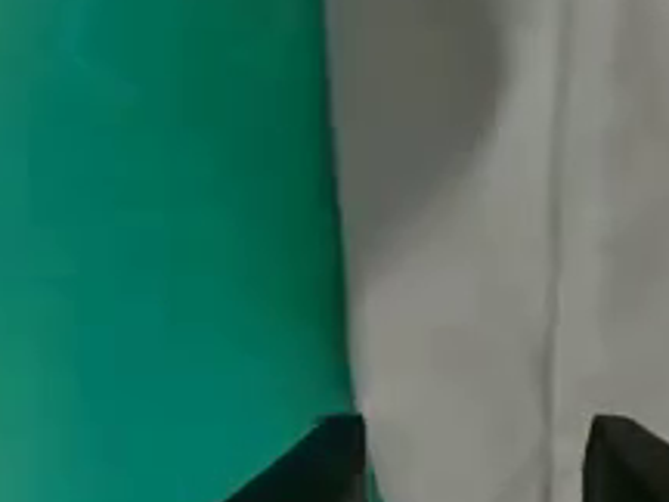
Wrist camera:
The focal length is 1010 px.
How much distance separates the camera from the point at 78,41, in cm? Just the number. 16.2
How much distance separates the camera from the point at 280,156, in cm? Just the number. 17.1
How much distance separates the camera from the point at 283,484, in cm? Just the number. 8.8
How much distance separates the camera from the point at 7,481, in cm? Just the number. 17.4
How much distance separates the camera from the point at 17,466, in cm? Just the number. 17.4
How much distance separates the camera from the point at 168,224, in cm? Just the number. 17.0
